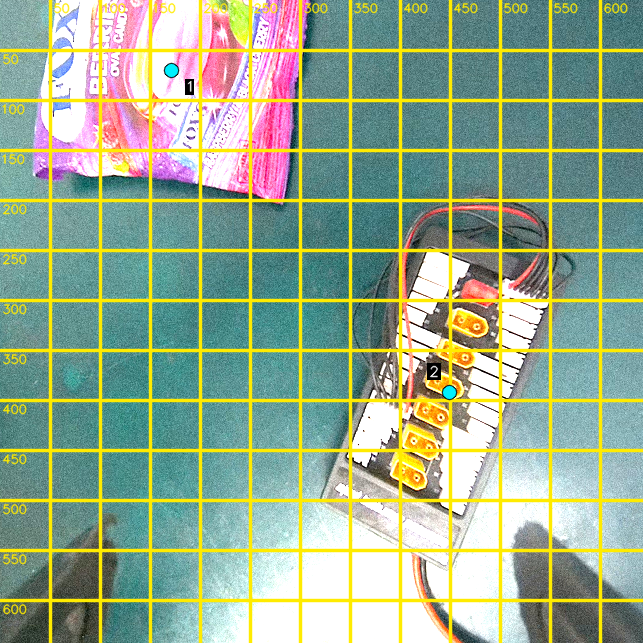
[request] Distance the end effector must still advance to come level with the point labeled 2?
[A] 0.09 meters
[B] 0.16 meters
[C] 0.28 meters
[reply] [A]
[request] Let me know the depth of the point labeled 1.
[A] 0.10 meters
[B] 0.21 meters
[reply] [B]
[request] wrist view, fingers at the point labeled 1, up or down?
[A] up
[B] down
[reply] [A]
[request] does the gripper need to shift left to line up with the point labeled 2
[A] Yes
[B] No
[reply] [B]
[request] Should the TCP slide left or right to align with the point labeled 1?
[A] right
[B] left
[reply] [B]
